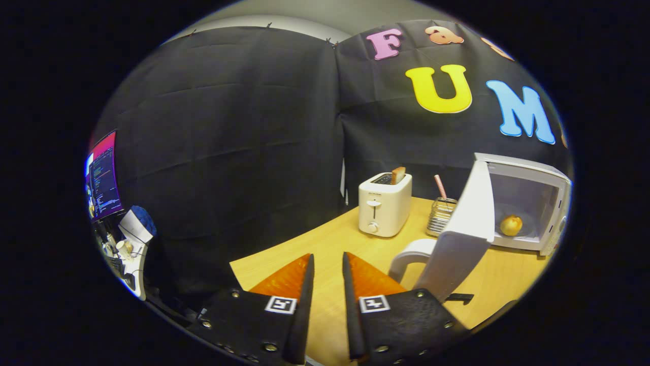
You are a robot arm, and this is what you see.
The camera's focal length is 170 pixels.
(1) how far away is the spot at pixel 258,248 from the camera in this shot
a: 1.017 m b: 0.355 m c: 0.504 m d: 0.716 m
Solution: d
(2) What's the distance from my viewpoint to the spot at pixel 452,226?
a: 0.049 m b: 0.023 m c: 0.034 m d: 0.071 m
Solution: d
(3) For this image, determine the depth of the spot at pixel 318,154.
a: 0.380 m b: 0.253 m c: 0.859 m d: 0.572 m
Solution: c
